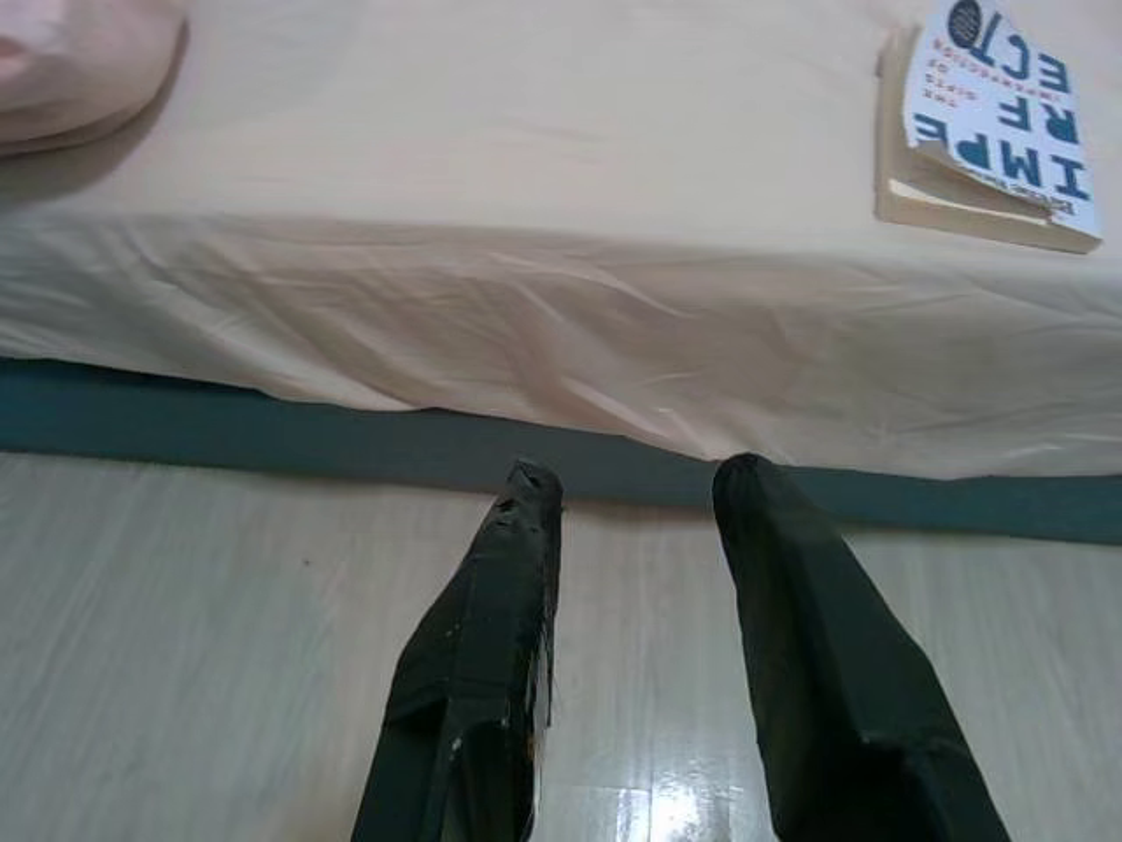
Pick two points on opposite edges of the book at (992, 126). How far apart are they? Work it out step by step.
Real span ≈ 15.3 cm
Edges: (879, 126), (1079, 126)
Span in the image = 1079 - 879 = 200 px
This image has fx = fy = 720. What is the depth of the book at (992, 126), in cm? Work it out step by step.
Distance = focal length × real span / span in the image = 720 × 15.3 / 200 = 55.1 cm
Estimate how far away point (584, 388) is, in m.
0.60
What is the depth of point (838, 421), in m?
0.62
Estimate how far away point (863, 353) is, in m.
0.55
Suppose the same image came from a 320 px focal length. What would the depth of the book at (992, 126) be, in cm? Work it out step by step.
Distance = focal length × real span / span in the image = 320 × 15.3 / 200 = 24.5 cm
